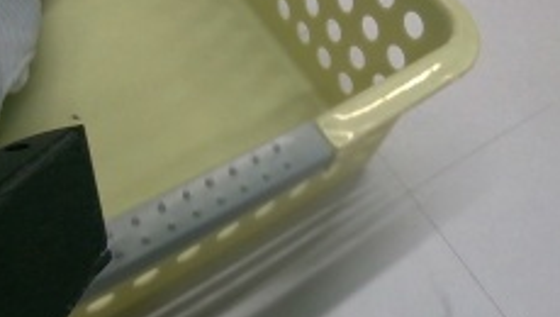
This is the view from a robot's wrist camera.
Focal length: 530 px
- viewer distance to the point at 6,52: 19.1 cm
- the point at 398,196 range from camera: 21.3 cm
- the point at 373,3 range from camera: 18.3 cm
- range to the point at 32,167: 7.4 cm
